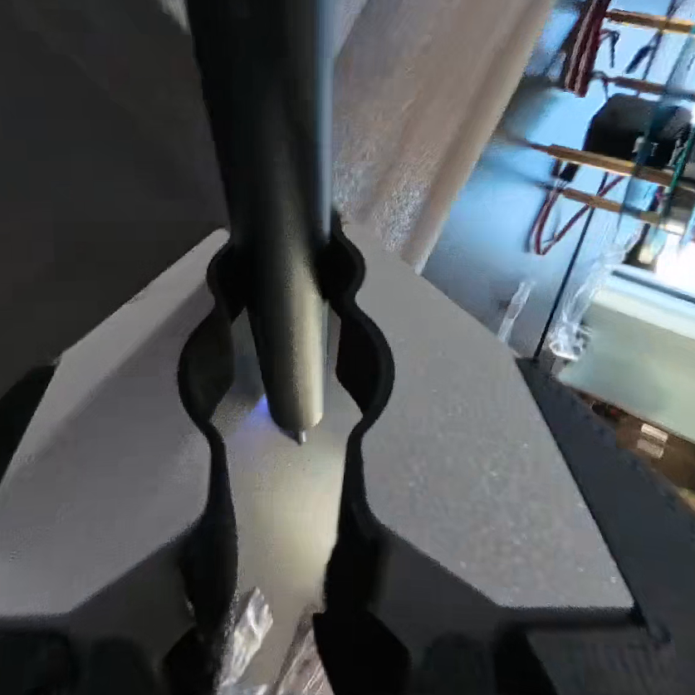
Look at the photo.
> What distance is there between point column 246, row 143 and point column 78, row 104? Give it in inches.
1.6in
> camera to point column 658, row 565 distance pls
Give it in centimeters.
7.3cm
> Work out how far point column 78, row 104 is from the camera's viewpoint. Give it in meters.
0.100m
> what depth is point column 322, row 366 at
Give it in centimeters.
14.3cm
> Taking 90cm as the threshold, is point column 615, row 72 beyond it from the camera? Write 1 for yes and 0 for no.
0
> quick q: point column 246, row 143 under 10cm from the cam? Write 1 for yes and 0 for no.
1
